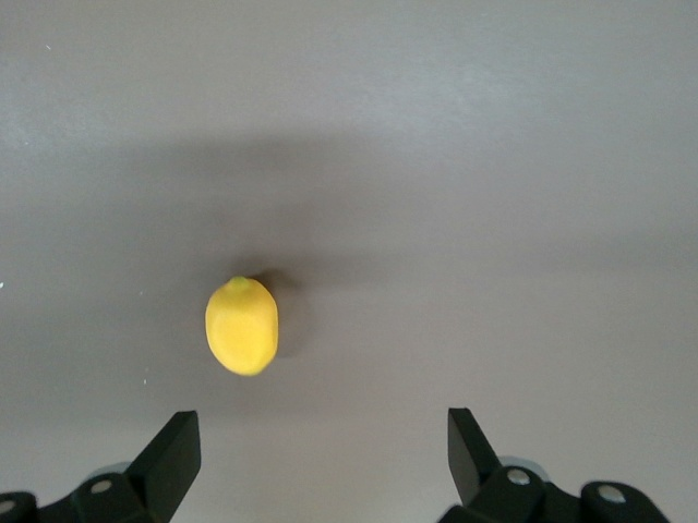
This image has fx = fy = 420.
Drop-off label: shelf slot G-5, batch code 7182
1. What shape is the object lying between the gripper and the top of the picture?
It is a rounded oval, slightly tapered at its ends.
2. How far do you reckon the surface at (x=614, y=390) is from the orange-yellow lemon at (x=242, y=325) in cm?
37.2 cm.
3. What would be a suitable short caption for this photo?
A lone yellow lemon rests on a plain grey surface in front of an open black gripper.
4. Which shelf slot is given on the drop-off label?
The shelf slot is G-5.
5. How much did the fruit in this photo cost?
The photo can't show what the fruit cost, so I can't tell.
